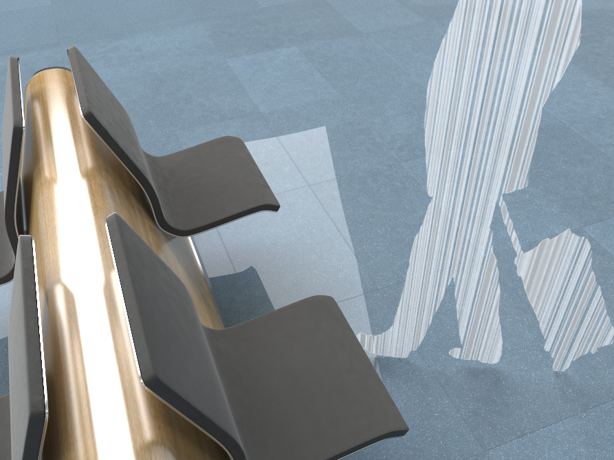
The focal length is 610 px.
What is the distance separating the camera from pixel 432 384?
2068 millimetres

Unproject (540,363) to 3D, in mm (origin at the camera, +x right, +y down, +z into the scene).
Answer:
(815, 466, 2128)

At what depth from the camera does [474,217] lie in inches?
67.2

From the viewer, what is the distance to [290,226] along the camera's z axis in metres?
2.70

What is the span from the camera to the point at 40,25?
14.5 ft

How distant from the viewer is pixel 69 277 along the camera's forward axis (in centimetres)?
138

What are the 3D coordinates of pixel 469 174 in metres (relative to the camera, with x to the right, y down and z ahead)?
(0.43, -0.15, 1.61)

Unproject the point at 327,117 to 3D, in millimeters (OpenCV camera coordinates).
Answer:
(115, -629, 3399)

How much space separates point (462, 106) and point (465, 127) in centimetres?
6

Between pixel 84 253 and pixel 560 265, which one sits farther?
pixel 560 265

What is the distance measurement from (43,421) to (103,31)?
3875 mm

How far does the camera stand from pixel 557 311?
75.3 inches

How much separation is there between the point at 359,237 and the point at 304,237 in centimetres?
24

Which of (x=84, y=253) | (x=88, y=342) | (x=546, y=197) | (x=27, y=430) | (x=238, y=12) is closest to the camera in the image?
(x=27, y=430)

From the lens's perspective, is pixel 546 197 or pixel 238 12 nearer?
pixel 546 197

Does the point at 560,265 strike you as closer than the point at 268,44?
Yes

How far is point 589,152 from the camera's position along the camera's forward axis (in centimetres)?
310

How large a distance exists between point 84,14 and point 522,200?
352 centimetres

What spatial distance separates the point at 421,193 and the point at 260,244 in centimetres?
81

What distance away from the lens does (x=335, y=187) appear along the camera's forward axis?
291cm

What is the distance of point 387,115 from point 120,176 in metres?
1.85

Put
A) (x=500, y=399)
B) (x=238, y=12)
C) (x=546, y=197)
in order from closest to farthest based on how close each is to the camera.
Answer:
(x=500, y=399)
(x=546, y=197)
(x=238, y=12)

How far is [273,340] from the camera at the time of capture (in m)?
1.73
